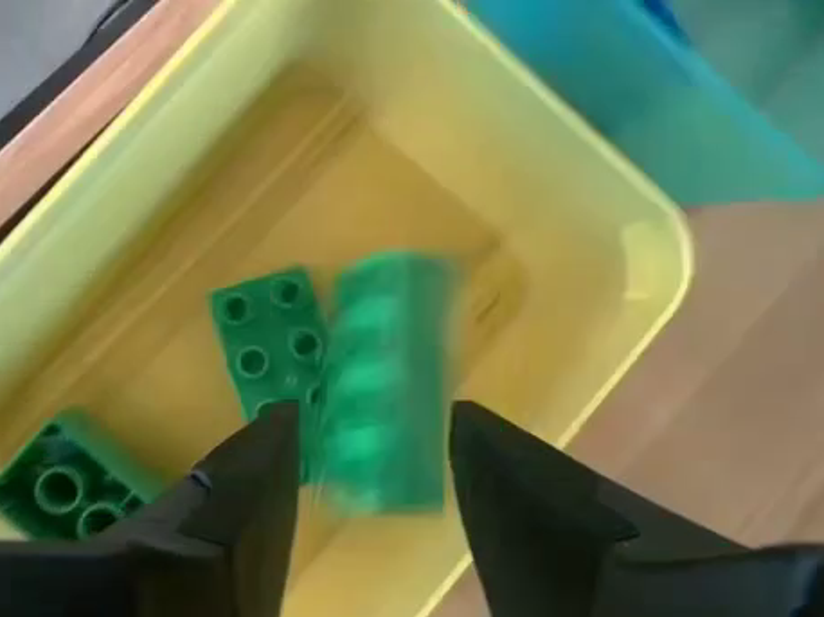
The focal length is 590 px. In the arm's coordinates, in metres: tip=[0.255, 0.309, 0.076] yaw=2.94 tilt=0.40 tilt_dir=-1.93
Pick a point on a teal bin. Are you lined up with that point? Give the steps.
Teal bin: pixel (749, 110)
Spot straight below the gripper: (345, 398)
Error right in the image ~ 0.094 m
Error up in the image ~ 0.073 m
Image right, in the arm's axes = (cos(yaw), sin(yaw)) = (cos(2.94), sin(2.94)) = (-0.980, 0.200)
Image up, in the arm's axes = (-sin(yaw), cos(yaw)) = (-0.200, -0.980)
Move = error right * image right + error up * image up = 0.094 * (-0.980, 0.200) + 0.073 * (-0.200, -0.980) = (-0.107, -0.053) m
Goal = tip + move = (0.255, 0.309) + (-0.107, -0.053) = (0.148, 0.256) m
Length of the move = sqrt((-0.107)**2 + (-0.053)**2) = 0.119 m
Lined up (within 0.02 m)? 0.119 >= 0.02, so no
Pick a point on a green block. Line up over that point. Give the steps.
Green block: pixel (265, 312)
Spot straight below the gripper: (345, 398)
Error right in the image ~ -0.025 m
Error up in the image ~ 0.027 m
Image right, in the arm's axes = (cos(yaw), sin(yaw)) = (cos(2.94), sin(2.94)) = (-0.980, 0.200)
Image up, in the arm's axes = (-sin(yaw), cos(yaw)) = (-0.200, -0.980)
Move = error right * image right + error up * image up = -0.025 * (-0.980, 0.200) + 0.027 * (-0.200, -0.980) = (0.019, -0.031) m
Goal = tip + move = (0.255, 0.309) + (0.019, -0.031) = (0.274, 0.278) m
Length of the move = sqrt(0.019**2 + (-0.031)**2) = 0.036 m
Lined up before the move (within 0.02 m)? 0.036 >= 0.02, so no
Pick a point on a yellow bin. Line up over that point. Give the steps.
Yellow bin: pixel (340, 132)
Spot straight below the gripper: (345, 398)
Error right in the image ~ -0.001 m
Error up in the image ~ 0.089 m
Image right, in the arm's axes = (cos(yaw), sin(yaw)) = (cos(2.94), sin(2.94)) = (-0.980, 0.200)
Image up, in the arm's axes = (-sin(yaw), cos(yaw)) = (-0.200, -0.980)
Move = error right * image right + error up * image up = -0.001 * (-0.980, 0.200) + 0.089 * (-0.200, -0.980) = (-0.017, -0.087) m
Goal = tip + move = (0.255, 0.309) + (-0.017, -0.087) = (0.238, 0.222) m
Length of the move = sqrt((-0.017)**2 + (-0.087)**2) = 0.089 m
Lined up before the move (within 0.02 m)? 0.089 >= 0.02, so no
